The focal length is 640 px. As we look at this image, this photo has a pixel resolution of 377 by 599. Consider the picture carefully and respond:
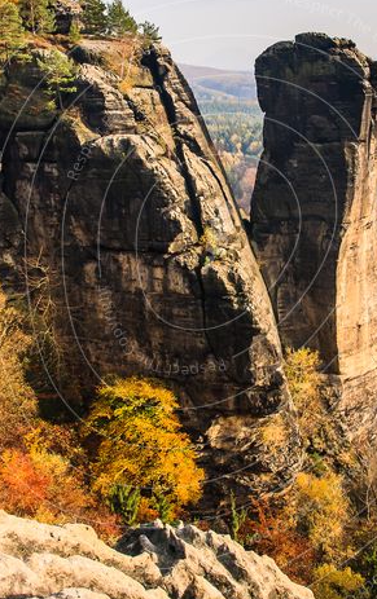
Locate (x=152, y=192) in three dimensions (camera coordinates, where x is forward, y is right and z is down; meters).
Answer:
(32.63, -1.85, -5.55)

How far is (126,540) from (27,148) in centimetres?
2147

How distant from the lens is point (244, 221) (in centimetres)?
4156

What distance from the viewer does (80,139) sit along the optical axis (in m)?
33.2

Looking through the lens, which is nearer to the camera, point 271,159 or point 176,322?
point 176,322

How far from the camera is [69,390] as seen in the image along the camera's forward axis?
36295mm

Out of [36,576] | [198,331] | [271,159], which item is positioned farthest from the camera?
[271,159]

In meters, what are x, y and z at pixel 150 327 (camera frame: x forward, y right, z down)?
(34.70, -2.01, 1.52)

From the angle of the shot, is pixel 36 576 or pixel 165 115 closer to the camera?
pixel 36 576

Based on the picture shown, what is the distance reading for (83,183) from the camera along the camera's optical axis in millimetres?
33813

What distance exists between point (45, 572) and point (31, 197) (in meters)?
23.9

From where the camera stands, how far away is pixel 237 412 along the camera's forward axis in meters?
35.2

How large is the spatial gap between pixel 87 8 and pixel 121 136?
37.0ft

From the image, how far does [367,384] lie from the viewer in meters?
43.8

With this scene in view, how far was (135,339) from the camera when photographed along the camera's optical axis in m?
35.2

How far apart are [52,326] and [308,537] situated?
18424 millimetres

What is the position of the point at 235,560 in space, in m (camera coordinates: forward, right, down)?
(21.87, 1.60, 8.82)

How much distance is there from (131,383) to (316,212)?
1565cm

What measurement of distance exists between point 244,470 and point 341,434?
9563mm

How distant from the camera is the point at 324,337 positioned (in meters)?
41.2

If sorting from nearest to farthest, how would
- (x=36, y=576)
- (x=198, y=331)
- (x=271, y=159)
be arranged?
(x=36, y=576)
(x=198, y=331)
(x=271, y=159)

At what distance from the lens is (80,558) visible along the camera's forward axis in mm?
16145

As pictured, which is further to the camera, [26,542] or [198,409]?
[198,409]
